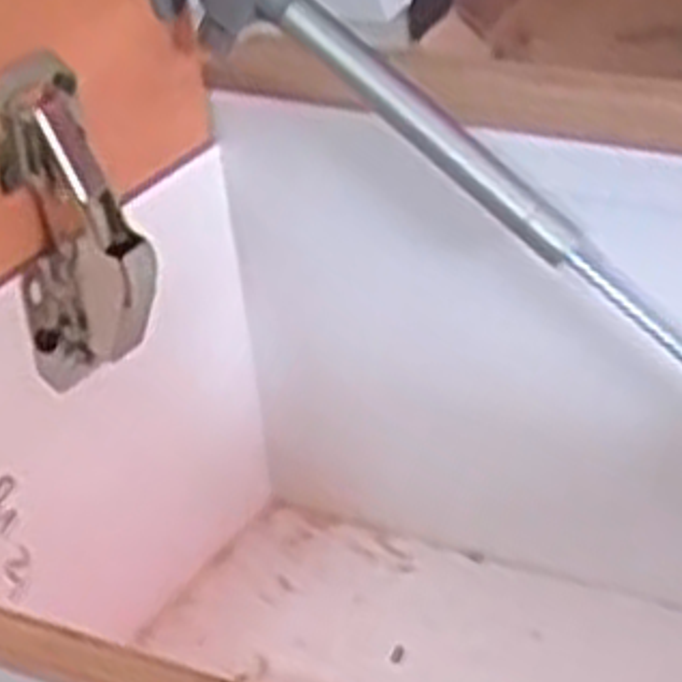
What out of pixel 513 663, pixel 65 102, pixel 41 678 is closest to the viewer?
pixel 41 678

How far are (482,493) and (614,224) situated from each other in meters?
0.136

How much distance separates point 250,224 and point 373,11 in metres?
1.889

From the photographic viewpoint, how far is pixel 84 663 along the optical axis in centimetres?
43.9

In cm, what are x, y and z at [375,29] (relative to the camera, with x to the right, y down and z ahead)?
(5.2, -45.5, 236.0)

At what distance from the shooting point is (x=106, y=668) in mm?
436

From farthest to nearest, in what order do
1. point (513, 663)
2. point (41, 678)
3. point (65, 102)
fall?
point (513, 663)
point (65, 102)
point (41, 678)

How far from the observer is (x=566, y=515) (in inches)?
23.12

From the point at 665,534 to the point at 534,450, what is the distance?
0.056 meters

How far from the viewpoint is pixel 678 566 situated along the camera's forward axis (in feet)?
1.882

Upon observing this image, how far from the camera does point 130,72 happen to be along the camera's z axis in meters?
0.544

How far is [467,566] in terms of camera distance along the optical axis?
2.033ft

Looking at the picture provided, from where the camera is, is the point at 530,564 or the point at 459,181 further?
the point at 530,564

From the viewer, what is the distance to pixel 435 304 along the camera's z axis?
22.33 inches

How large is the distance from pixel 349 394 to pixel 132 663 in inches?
7.90

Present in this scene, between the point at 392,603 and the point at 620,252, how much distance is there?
170 mm

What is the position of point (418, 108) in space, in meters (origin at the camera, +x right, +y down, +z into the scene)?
(0.025, -0.075, 0.518)

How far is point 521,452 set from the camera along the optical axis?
1.915 feet

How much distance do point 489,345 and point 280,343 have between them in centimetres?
9.5

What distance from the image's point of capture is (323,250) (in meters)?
0.584

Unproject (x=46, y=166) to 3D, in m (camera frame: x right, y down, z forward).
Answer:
(-0.090, -0.053, 0.500)

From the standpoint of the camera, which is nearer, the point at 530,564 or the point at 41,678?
the point at 41,678
